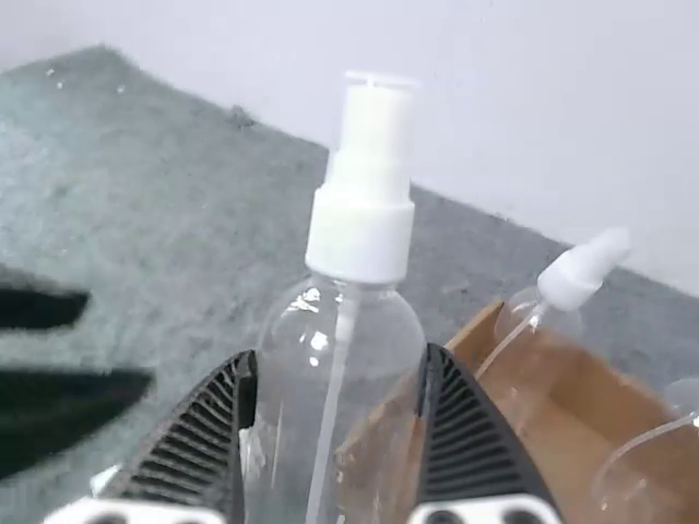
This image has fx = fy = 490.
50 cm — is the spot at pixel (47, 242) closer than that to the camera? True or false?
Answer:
true
